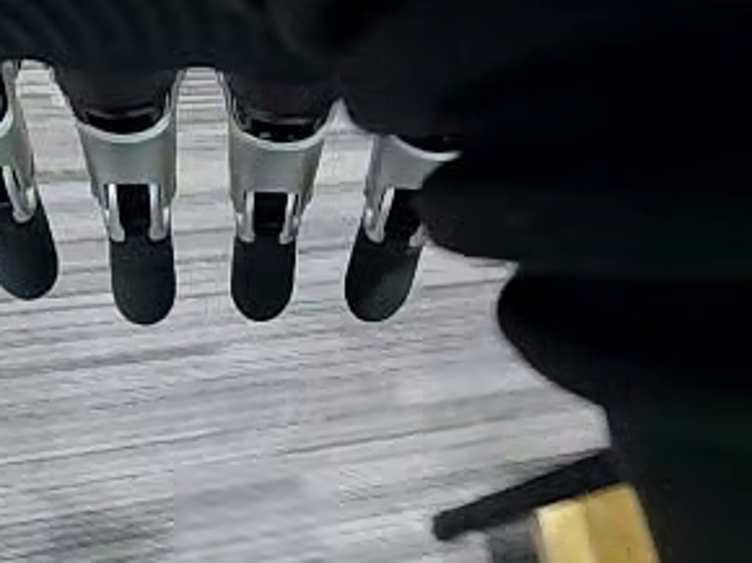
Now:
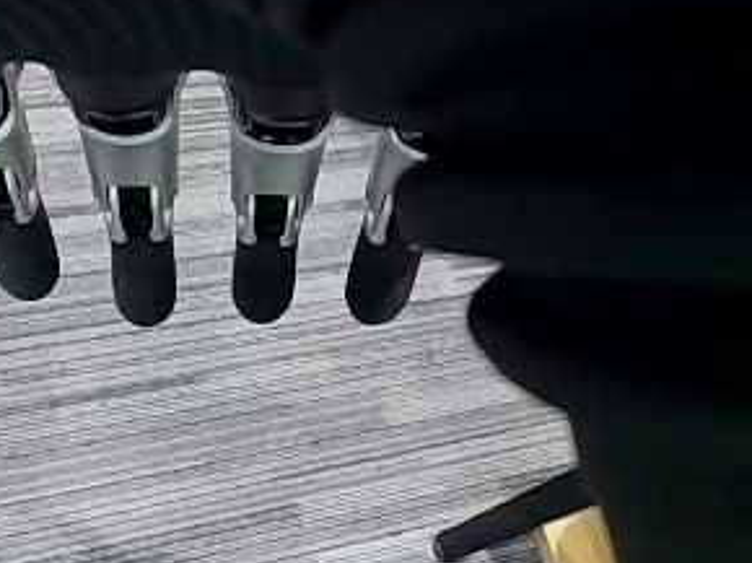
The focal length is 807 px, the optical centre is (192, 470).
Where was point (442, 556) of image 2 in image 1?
[438, 536]
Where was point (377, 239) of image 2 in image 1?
on the gripper
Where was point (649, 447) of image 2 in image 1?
on the gripper
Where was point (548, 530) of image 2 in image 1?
[542, 516]
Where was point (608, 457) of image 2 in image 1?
on the gripper
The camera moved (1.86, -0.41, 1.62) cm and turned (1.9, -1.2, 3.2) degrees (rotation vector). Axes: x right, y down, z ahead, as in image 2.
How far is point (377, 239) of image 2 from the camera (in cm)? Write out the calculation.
In image 1: it moves with the camera, so can't triangulate
Depth ≈ 17.4 cm
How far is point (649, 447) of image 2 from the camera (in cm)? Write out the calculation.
In image 1: it moves with the camera, so can't triangulate
Depth ≈ 5.7 cm
